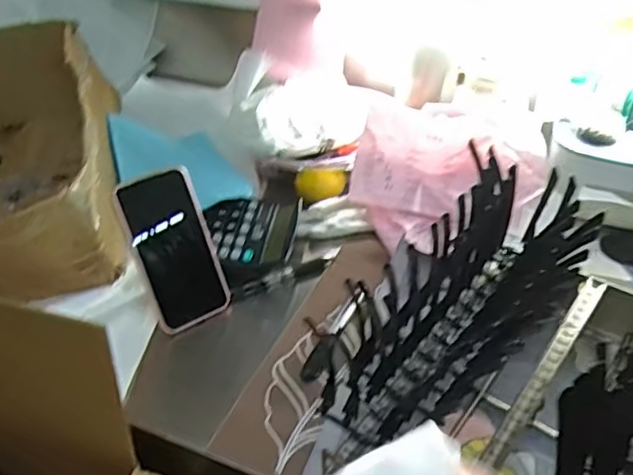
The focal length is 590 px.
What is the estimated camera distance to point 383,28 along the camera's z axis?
854mm

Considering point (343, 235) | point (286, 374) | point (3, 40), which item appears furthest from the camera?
point (3, 40)

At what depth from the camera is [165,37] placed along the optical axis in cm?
104.9

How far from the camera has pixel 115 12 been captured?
3.647 ft

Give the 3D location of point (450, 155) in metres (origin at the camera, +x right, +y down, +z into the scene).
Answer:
(0.163, -0.099, 0.723)

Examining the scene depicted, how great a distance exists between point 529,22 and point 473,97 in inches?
4.61

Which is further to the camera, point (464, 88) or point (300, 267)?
point (464, 88)

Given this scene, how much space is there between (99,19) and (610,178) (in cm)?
91.0

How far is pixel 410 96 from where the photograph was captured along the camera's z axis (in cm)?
100.7

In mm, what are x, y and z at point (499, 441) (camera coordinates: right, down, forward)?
(138, 154, 448)

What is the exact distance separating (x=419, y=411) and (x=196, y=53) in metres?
0.816

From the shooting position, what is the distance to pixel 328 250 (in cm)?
75.7

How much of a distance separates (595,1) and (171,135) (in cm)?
60.6

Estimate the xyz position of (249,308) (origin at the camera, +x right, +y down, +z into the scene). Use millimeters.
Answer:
(-76, 79, 668)

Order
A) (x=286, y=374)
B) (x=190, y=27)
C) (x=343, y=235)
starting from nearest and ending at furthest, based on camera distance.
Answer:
1. (x=286, y=374)
2. (x=343, y=235)
3. (x=190, y=27)

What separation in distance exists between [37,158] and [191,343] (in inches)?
16.79

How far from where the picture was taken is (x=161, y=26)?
1.039 m

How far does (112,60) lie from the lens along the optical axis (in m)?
1.125

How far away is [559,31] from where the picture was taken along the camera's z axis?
2.538ft

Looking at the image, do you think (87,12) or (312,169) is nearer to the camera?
(312,169)

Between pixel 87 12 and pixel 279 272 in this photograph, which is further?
pixel 87 12

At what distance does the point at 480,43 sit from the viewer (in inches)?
31.75

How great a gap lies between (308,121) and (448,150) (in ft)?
0.621
